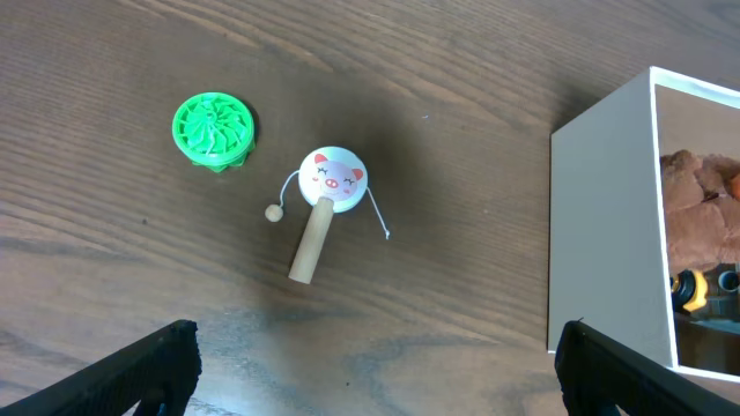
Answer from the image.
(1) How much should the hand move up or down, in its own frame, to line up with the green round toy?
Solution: 15 mm up
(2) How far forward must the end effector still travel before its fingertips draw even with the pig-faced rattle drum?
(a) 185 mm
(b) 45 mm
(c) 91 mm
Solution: (a) 185 mm
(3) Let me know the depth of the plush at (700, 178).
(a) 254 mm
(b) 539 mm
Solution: (a) 254 mm
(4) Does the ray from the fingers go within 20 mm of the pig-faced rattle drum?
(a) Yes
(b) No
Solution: (b) No
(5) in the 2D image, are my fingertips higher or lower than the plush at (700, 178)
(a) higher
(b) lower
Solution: (b) lower
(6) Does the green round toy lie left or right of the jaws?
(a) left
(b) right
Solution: (a) left
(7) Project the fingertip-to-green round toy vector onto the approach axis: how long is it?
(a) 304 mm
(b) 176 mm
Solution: (b) 176 mm
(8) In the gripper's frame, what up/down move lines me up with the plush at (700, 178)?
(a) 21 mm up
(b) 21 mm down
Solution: (b) 21 mm down
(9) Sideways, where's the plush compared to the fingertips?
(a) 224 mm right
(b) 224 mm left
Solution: (a) 224 mm right
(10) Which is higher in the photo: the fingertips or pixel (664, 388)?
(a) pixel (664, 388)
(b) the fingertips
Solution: (b) the fingertips
